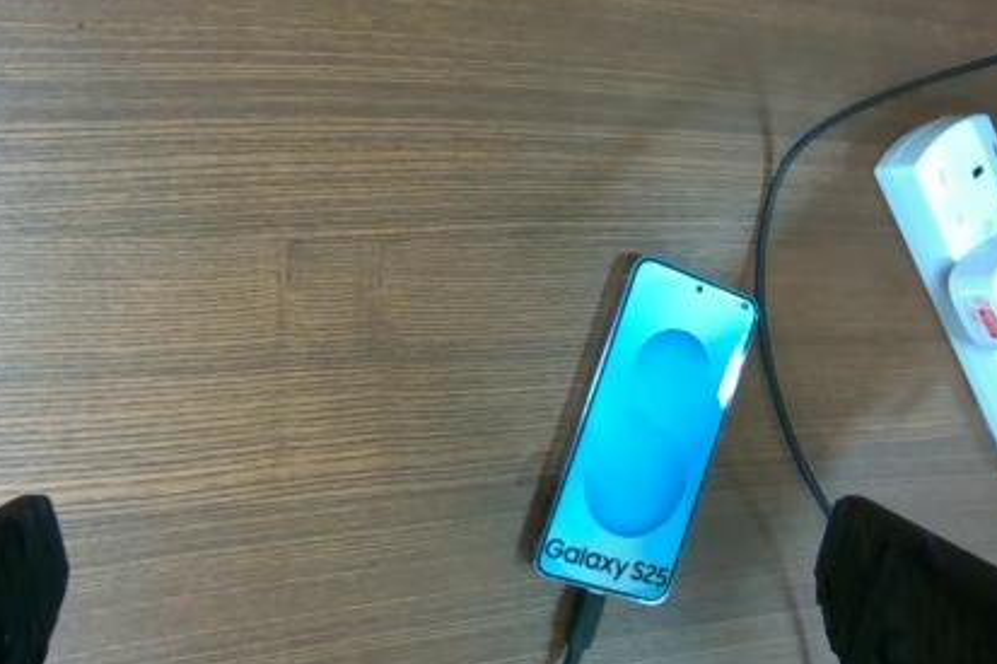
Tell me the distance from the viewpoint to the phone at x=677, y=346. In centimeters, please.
~35.1cm
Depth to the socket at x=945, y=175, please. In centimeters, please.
~37.5cm
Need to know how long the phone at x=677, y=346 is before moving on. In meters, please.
~0.145m
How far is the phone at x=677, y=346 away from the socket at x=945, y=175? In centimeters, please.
~16.0cm
